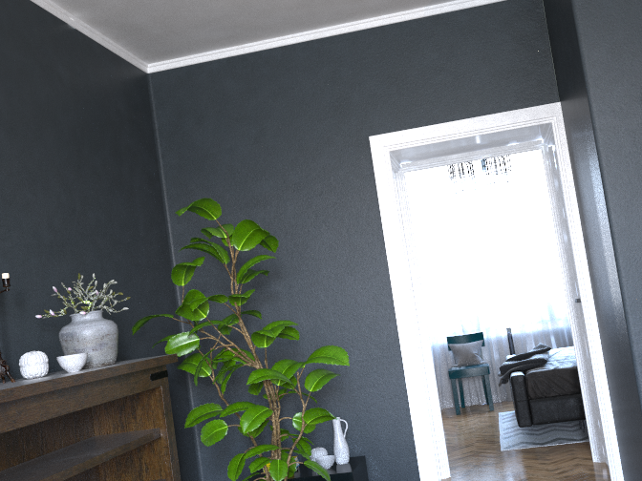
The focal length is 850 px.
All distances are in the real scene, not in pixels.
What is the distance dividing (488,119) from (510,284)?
469 cm

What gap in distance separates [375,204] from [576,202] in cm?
117

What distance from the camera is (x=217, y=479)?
5.25m

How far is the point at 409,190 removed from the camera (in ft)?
31.6

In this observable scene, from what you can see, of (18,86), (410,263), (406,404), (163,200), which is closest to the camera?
(18,86)

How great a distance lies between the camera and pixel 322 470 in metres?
4.04

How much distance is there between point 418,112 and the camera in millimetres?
5131

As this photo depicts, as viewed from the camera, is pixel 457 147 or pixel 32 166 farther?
pixel 457 147

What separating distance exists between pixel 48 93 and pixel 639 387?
3076 millimetres

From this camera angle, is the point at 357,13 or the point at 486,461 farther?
the point at 486,461

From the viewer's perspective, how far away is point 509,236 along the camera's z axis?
30.8ft

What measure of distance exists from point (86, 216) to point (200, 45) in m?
1.50

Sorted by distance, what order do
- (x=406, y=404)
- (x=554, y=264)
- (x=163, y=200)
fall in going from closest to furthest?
1. (x=406, y=404)
2. (x=163, y=200)
3. (x=554, y=264)

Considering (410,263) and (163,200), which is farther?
(410,263)

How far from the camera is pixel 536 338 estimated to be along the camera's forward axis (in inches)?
365

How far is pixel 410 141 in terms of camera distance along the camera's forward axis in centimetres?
509

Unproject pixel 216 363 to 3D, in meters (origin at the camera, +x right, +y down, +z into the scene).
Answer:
(-0.53, 0.62, 4.29)

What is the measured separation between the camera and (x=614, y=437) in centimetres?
477

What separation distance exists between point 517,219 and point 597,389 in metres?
4.73

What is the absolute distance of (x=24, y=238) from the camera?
369cm

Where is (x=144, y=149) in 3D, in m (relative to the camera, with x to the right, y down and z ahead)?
(-1.09, -0.56, 5.23)

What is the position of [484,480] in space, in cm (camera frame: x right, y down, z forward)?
(109, 160, 563)

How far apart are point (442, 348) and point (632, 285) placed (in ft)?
19.2
